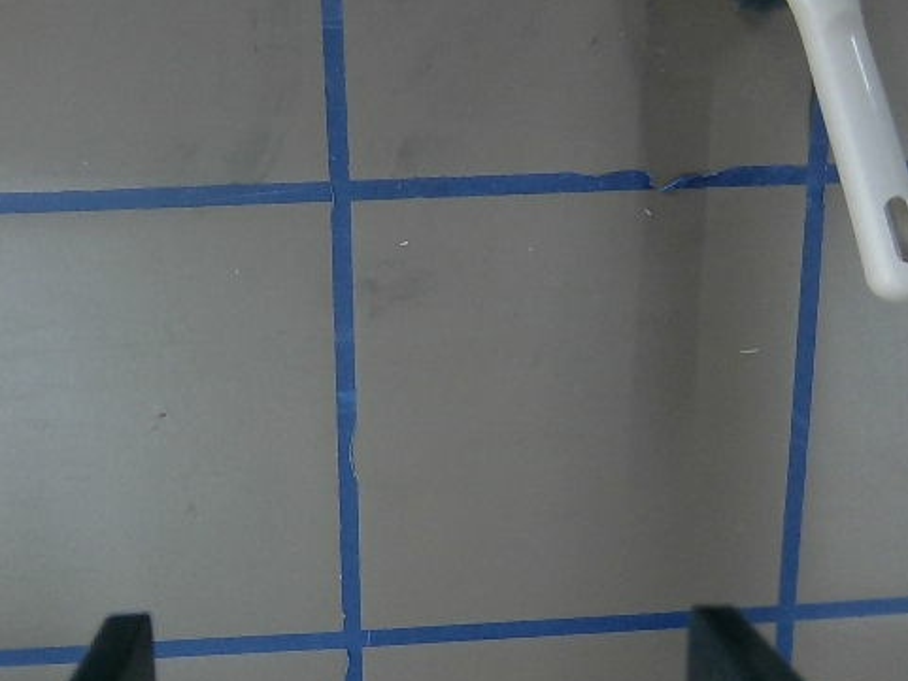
What vertical offset, in the gripper frame, lies between the brush handle at (886, 219) and the gripper's approach axis? (Unit: inches) Leave out the unit. Use signs: + is up.

3.1

I need to line up with the brush handle at (886, 219). How far sideways? (Unit: inches) Leave out the unit. Count right as positive.

8.1

How much distance separates the camera from the brush handle at (886, 219)? (Unit: inches) Leave out the unit.

14.1

